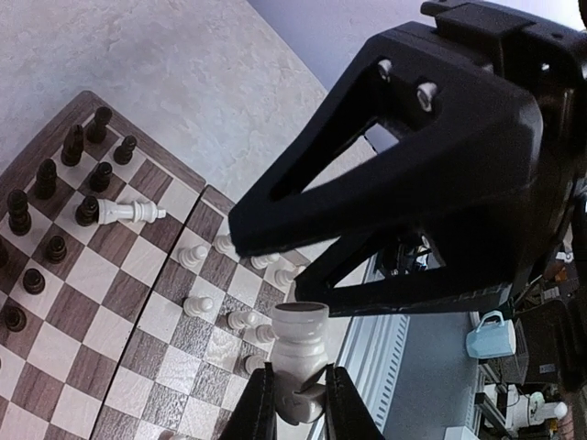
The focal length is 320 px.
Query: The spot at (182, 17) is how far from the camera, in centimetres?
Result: 37 cm
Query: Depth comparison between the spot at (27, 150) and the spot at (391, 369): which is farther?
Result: the spot at (391, 369)
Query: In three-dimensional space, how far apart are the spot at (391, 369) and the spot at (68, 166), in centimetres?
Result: 46 cm
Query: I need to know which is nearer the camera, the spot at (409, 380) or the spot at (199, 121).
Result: the spot at (199, 121)
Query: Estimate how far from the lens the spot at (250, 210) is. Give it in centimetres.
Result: 9 cm
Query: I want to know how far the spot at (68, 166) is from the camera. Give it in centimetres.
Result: 20 cm
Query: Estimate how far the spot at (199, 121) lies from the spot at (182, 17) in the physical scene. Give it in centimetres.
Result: 18 cm
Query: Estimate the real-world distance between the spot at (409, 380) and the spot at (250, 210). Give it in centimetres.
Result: 48 cm
